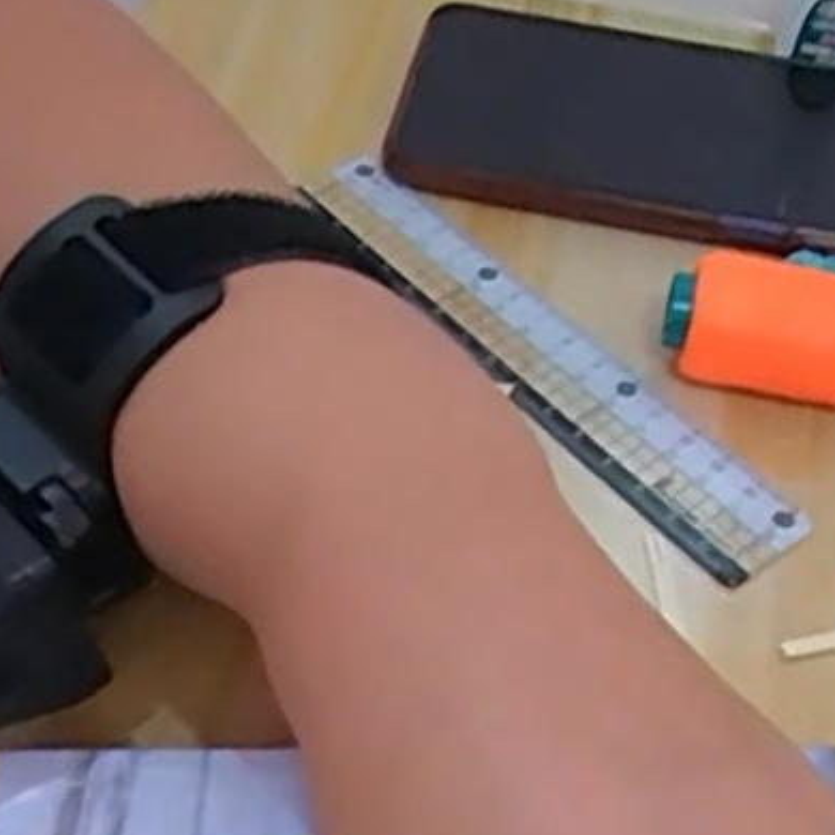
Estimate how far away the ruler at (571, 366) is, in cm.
33.7
